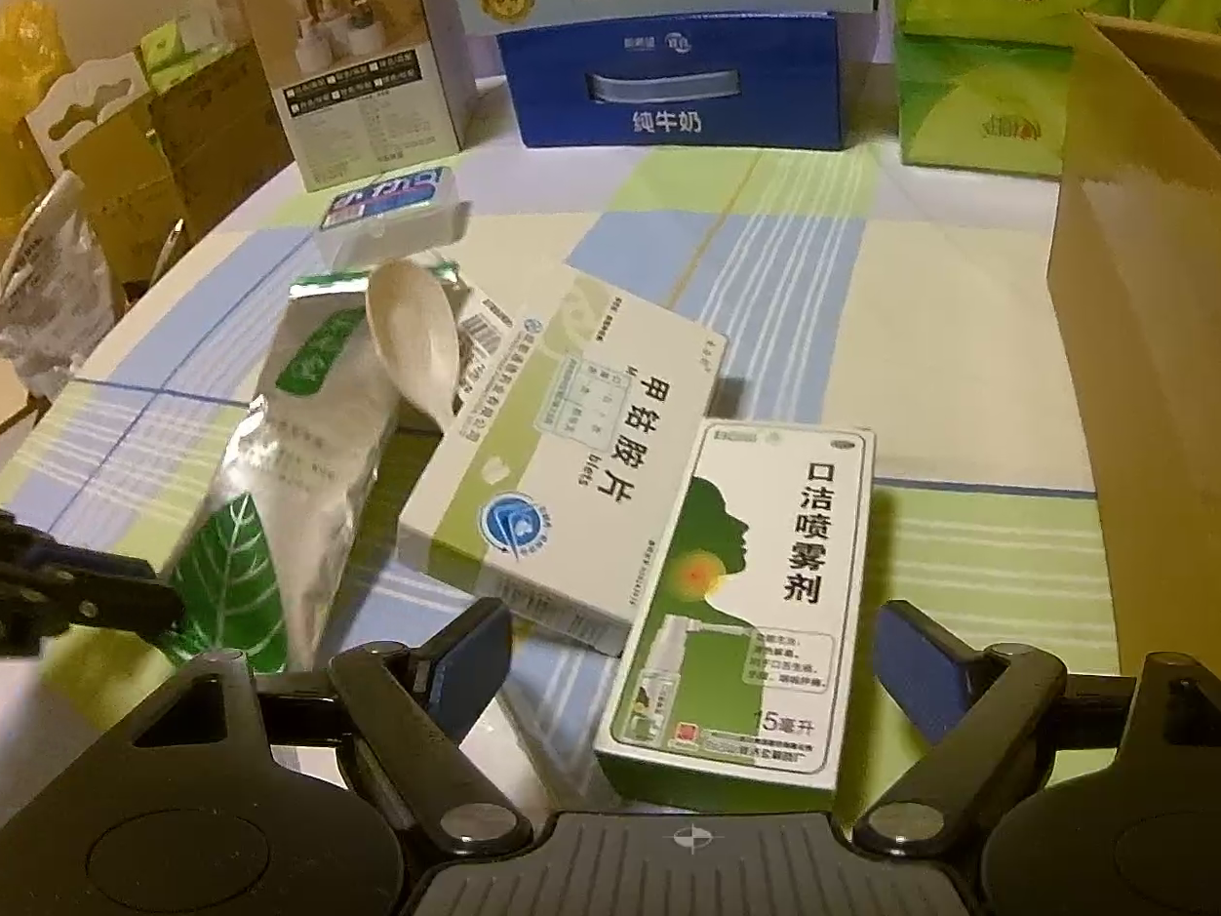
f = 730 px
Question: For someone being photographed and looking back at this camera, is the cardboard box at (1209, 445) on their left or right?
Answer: Left.

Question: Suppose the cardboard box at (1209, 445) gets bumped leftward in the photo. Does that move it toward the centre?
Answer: Yes.

